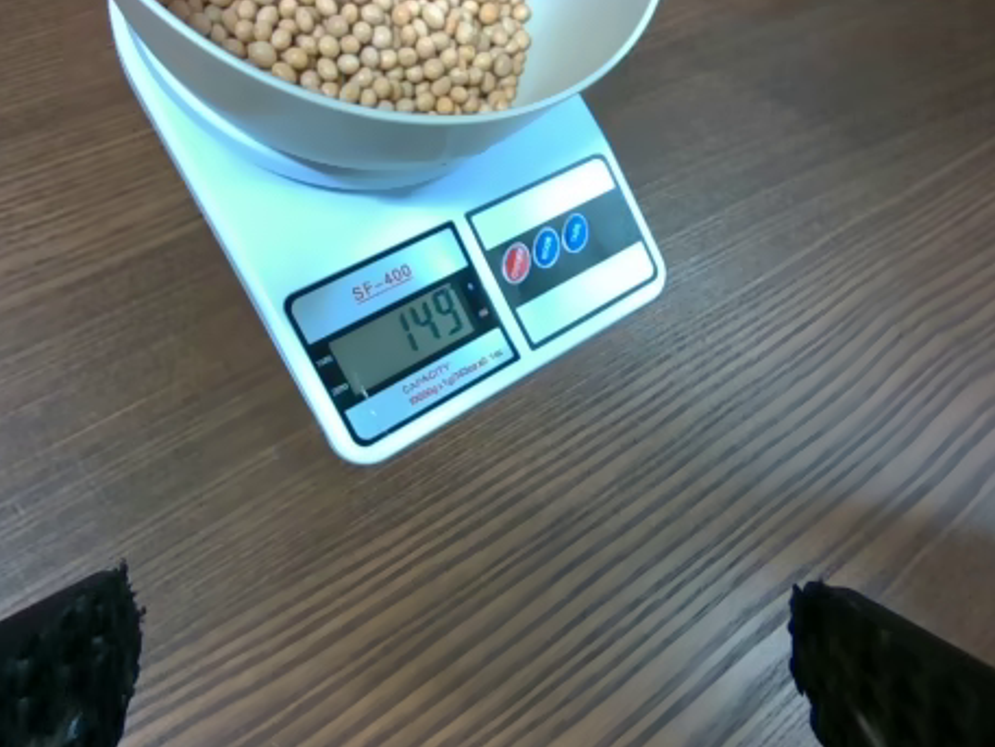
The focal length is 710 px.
The white scale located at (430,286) sideways from the fingers: how far (inches)?
Left 0.7 inches.

In your own frame, how far and which ways do you need to move to touch the bowl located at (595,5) (inches)?
Right 1.4 inches; up 3.0 inches; forward 7.1 inches.

What forward advance puts the fingertips level with the white scale (inches)?
6.5 inches.

